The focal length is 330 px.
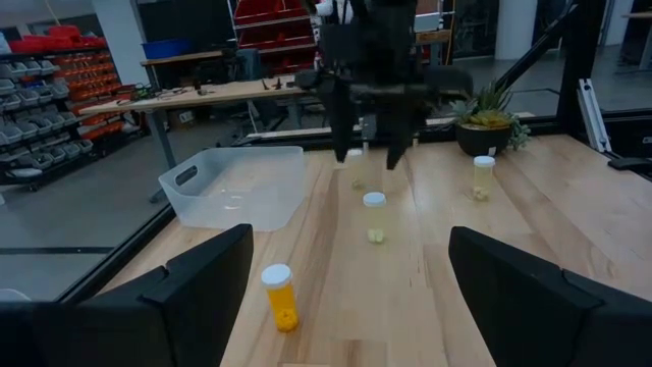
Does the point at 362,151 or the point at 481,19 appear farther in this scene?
the point at 481,19

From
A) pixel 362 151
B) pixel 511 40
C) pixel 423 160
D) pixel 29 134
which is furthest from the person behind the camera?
pixel 511 40

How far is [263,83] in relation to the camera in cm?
246.0

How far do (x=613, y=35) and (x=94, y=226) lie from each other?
6.683m

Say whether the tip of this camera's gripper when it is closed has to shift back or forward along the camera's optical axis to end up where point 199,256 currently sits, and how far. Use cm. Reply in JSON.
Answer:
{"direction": "back", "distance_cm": 3.1}

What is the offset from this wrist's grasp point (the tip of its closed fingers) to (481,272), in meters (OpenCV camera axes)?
(0.032, 0.004, -0.020)

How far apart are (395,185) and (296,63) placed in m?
3.678

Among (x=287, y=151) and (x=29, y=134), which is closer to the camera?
(x=287, y=151)

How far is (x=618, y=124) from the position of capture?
650 millimetres

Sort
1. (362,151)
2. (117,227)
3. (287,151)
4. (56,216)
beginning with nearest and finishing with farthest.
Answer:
(287,151) → (362,151) → (117,227) → (56,216)

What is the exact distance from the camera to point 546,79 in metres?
4.181

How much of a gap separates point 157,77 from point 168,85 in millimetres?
164

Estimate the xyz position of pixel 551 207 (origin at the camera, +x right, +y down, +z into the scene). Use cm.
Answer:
(30.1, 2.8, 44.1)

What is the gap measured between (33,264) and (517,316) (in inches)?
110.83

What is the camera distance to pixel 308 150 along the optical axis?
30.32 inches

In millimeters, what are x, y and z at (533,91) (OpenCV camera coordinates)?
(2334, -1091, 3729)

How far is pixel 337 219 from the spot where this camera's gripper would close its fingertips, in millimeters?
370

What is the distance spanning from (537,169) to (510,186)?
0.268 feet

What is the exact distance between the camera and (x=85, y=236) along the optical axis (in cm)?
234.3

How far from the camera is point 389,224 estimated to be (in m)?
0.451

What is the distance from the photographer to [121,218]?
2.501 m

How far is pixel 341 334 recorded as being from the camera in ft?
0.972

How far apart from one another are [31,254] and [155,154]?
6.227 feet

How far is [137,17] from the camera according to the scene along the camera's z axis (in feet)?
13.605

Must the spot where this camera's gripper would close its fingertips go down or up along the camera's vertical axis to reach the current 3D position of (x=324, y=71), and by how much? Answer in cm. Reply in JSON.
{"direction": "up", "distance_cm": 13.9}

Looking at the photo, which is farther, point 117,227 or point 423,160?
point 117,227

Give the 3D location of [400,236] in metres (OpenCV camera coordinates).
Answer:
(0.092, 0.063, 0.423)
